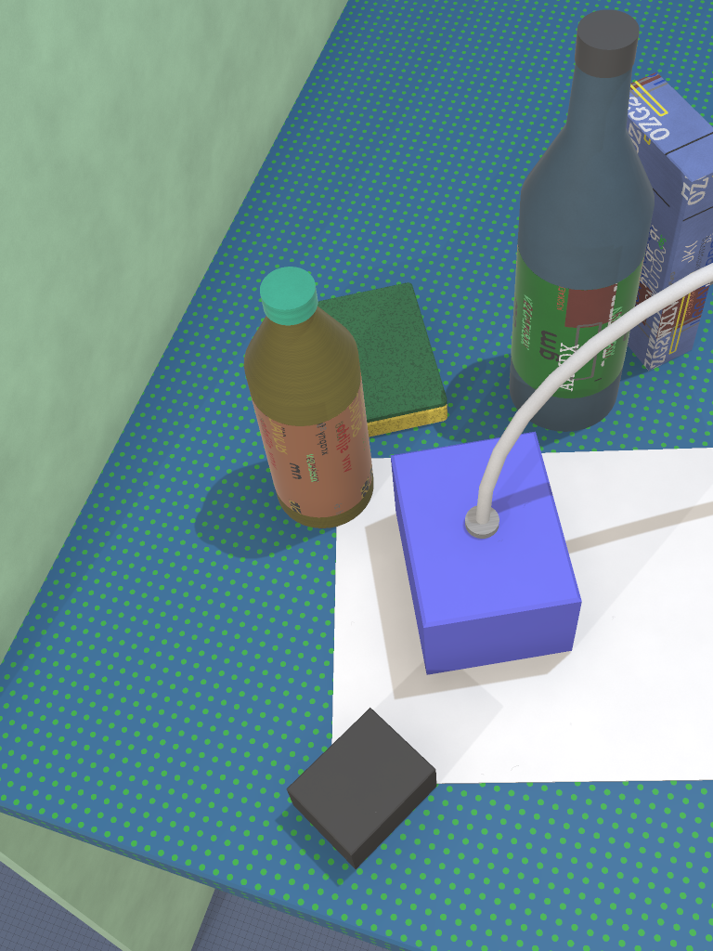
The box at pixel (363, 788) and the sponge at pixel (392, 358): how much farther off is the second one (meters)? No need to be exact.
Answer: Around 0.17 meters
Please verify whether the lens is less than 0.29 meters from the bottle at pixel (309, 404). Return a boolean.
Answer: False
i need the depth for the spot at (708, 304)
Give it in meters. No need to be exact.
Answer: Around 0.87 meters
Estimate depth: the spot at (593, 273). Give it in meters. No need to be exact.
Answer: Around 0.68 meters
Find the distance between the spot at (577, 213) and the camera. Give it in meters. No need to be exact.
Answer: Around 0.65 meters
How far does the camera sit from the spot at (323, 798) (meters)? No need to be exact.
Answer: Around 0.66 meters
